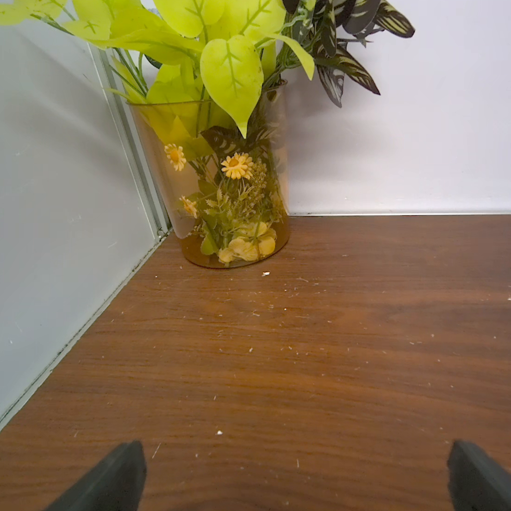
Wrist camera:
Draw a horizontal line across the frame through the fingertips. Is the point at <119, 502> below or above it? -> below
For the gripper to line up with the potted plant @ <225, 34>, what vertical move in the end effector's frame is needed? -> up: 13.3 cm
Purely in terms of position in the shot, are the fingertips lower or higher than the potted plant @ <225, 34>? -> lower
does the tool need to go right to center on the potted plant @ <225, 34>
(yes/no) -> no
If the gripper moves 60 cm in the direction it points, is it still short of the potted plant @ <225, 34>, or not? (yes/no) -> no
